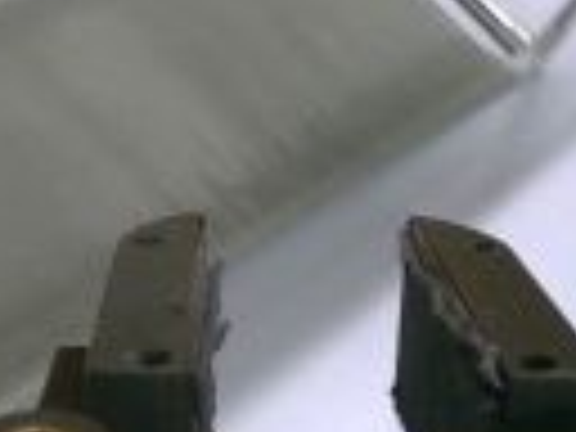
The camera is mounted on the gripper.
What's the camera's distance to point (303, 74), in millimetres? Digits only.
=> 438
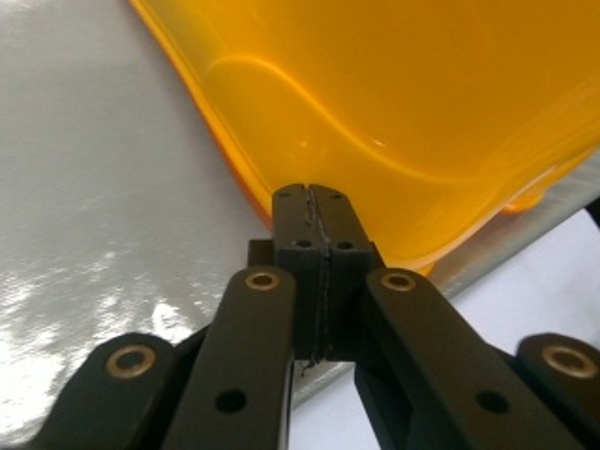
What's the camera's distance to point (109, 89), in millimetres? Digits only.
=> 134
